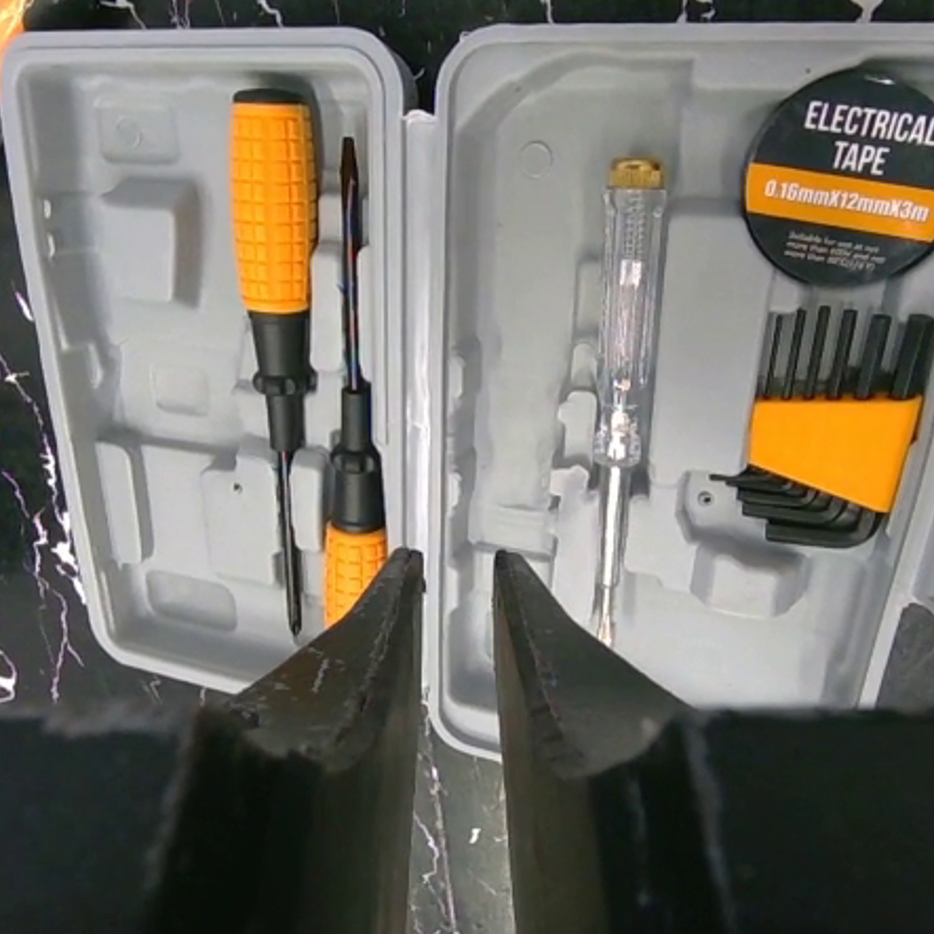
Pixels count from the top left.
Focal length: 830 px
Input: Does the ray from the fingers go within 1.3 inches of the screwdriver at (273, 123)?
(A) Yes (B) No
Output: B
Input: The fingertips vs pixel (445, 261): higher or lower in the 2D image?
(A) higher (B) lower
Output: B
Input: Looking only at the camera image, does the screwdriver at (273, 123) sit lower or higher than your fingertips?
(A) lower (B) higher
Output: B
